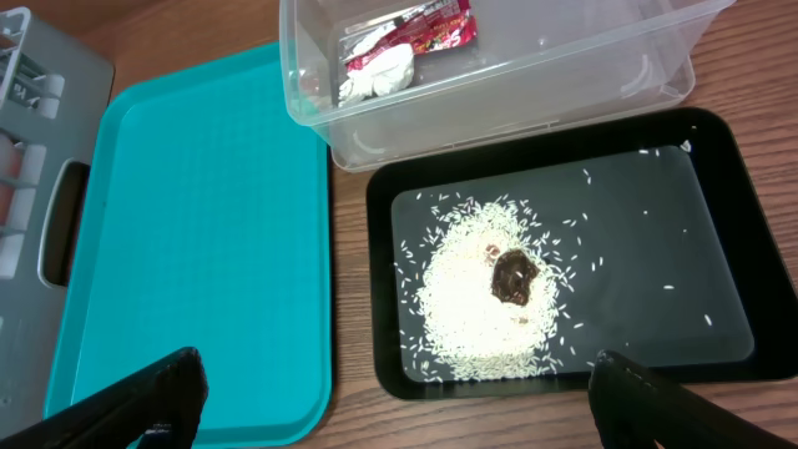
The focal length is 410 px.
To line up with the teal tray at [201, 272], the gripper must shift left.
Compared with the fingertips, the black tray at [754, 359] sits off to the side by 24 centimeters right.
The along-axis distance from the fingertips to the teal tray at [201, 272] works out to 28 centimeters.
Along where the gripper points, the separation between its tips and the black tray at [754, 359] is 13 centimeters.
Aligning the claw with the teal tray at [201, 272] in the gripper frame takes 20 centimeters left and 14 centimeters down.
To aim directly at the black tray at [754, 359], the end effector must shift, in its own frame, down.
